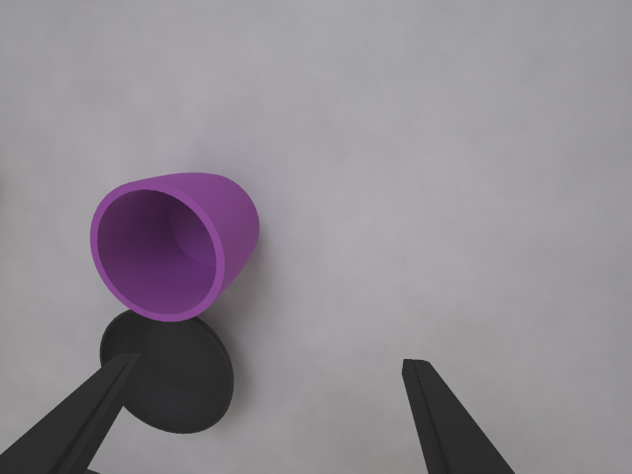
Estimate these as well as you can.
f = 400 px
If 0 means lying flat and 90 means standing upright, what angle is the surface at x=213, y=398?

47°

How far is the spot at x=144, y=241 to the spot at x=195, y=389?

10.0 cm

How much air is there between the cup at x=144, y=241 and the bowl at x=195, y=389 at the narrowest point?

1.3 cm

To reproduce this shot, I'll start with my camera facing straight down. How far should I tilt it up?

20°

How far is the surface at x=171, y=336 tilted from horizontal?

0°

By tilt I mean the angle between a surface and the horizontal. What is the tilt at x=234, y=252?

89°

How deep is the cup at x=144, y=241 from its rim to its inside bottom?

5.0 cm

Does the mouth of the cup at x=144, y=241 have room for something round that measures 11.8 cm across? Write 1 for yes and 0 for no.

0

